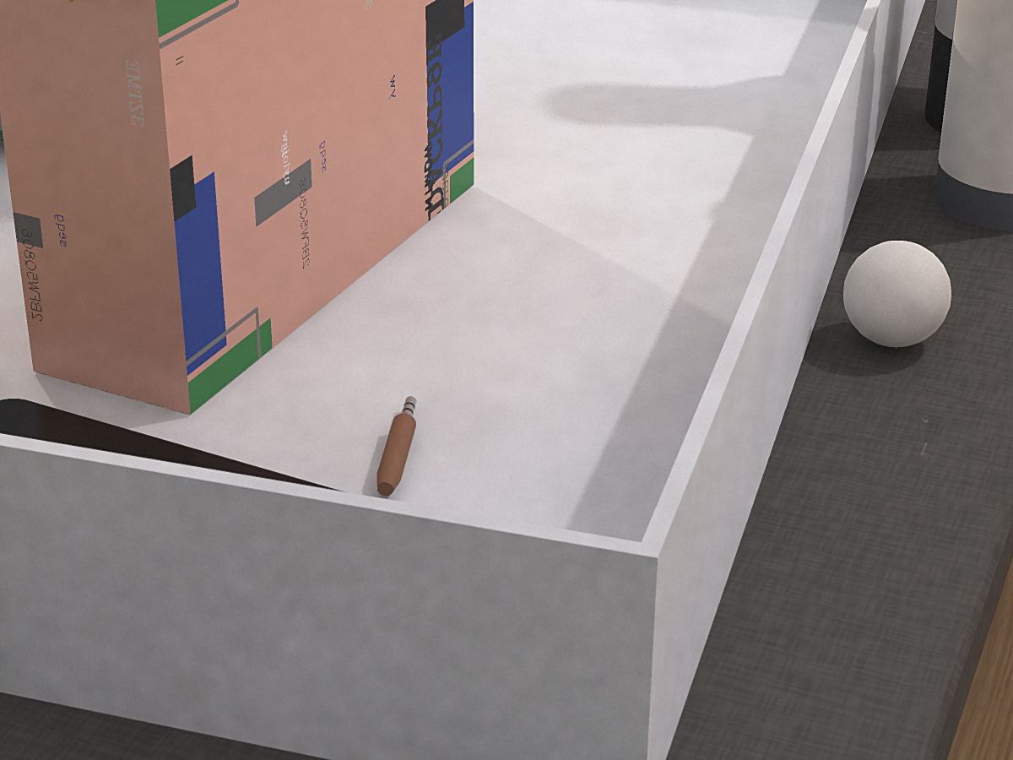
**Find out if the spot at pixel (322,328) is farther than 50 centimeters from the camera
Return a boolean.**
true

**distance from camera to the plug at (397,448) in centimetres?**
58.9

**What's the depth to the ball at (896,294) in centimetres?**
64.3

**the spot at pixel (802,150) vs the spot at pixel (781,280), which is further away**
spot at pixel (802,150)

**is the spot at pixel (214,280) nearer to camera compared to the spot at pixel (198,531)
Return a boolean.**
false

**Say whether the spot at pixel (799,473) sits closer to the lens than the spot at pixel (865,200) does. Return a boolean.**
true

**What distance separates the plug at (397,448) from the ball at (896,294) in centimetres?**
17.3

